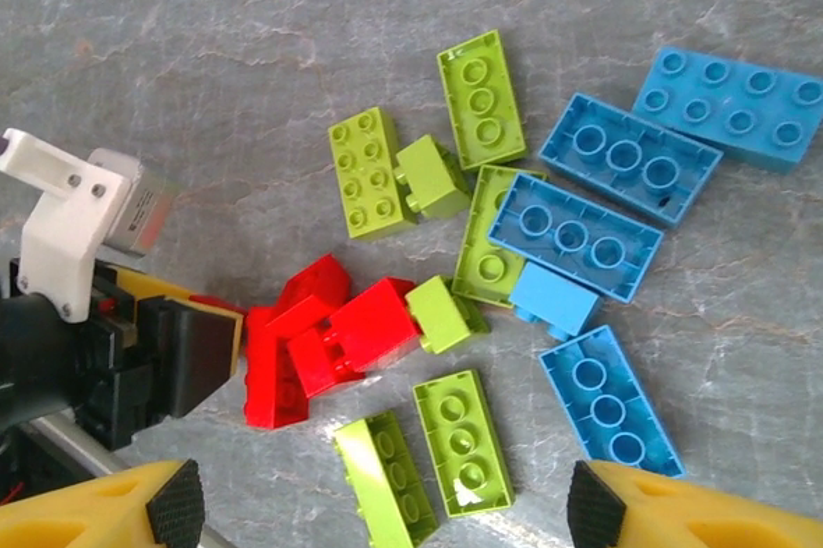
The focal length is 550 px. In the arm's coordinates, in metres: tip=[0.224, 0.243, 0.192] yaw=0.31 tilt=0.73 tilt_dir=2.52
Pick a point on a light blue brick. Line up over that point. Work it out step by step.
Light blue brick: pixel (610, 151)
Going straight down, the gripper lands at: (555, 399)
Gap right in the image ≈ 0.026 m
Gap up in the image ≈ 0.103 m
Image right, in the arm's axes = (cos(yaw), sin(yaw)) = (cos(0.31), sin(0.31)) = (0.952, 0.305)
Image up, in the arm's axes = (-sin(yaw), cos(yaw)) = (-0.305, 0.952)
Move = gap right * image right + gap up * image up = 0.026 * (0.952, 0.305) + 0.103 * (-0.305, 0.952) = (-0.007, 0.106) m
Goal = tip + move = (0.224, 0.243) + (-0.007, 0.106) = (0.217, 0.349) m
Length of the move = sqrt((-0.007)^2 + 0.106^2) = 0.106 m
Lined up before moving (within 0.02 m)? 0.106 >= 0.02, so no
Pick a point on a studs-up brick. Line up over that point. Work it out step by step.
Studs-up brick: pixel (759, 113)
Going straight down, the gripper lands at: (555, 399)
Gap right in the image ≈ 0.078 m
Gap up in the image ≈ 0.110 m
Image right, in the arm's axes = (cos(yaw), sin(yaw)) = (cos(0.31), sin(0.31)) = (0.952, 0.305)
Image up, in the arm's axes = (-sin(yaw), cos(yaw)) = (-0.305, 0.952)
Move = gap right * image right + gap up * image up = 0.078 * (0.952, 0.305) + 0.110 * (-0.305, 0.952) = (0.041, 0.129) m
Goal = tip + move = (0.224, 0.243) + (0.041, 0.129) = (0.265, 0.372) m
Length of the move = sqrt(0.041^2 + 0.129^2) = 0.135 m
Lined up before moving (within 0.02 m)? 0.135 >= 0.02, so no
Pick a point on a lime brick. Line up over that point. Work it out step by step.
Lime brick: pixel (396, 513)
Going straight down, the gripper lands at: (555, 399)
Gap right in the image ≈ -0.072 m
Gap up in the image ≈ -0.055 m
Image right, in the arm's axes = (cos(yaw), sin(yaw)) = (cos(0.31), sin(0.31)) = (0.952, 0.305)
Image up, in the arm's axes = (-sin(yaw), cos(yaw)) = (-0.305, 0.952)
Move = gap right * image right + gap up * image up = -0.072 * (0.952, 0.305) + (-0.055) * (-0.305, 0.952) = (-0.052, -0.074) m
Goal = tip + move = (0.224, 0.243) + (-0.052, -0.074) = (0.172, 0.169) m
Length of the move = sqrt((-0.052)^2 + (-0.074)^2) = 0.090 m
Lined up before moving (within 0.02 m)? 0.090 >= 0.02, so no
